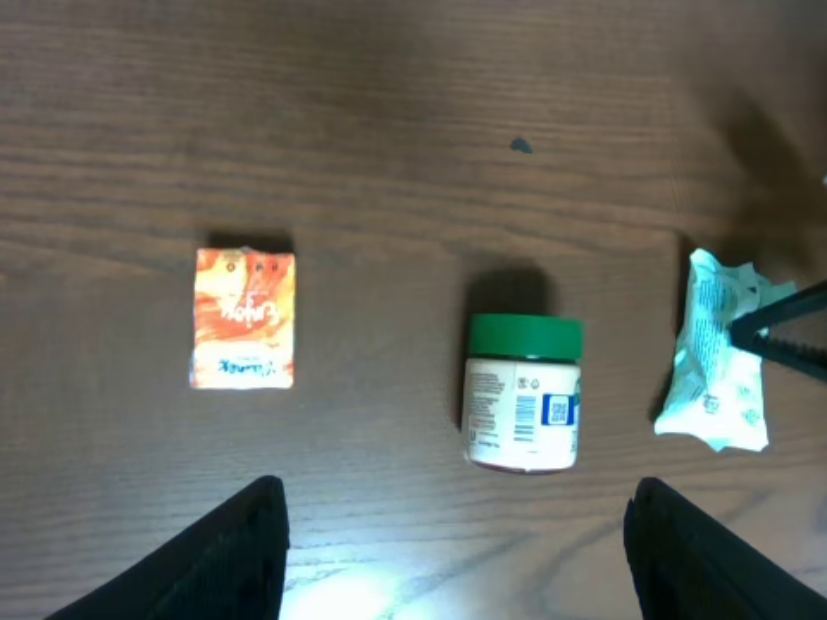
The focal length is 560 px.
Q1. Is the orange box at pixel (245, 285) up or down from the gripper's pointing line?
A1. down

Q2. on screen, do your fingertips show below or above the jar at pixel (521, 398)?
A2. below

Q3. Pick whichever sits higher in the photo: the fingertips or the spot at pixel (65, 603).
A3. the fingertips

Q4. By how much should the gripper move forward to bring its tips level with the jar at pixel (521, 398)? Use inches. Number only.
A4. 6.9

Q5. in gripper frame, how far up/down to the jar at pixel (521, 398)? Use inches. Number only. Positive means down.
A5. 3.9

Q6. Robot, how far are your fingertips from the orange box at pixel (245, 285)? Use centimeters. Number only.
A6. 23.6

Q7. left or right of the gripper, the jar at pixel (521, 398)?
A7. right

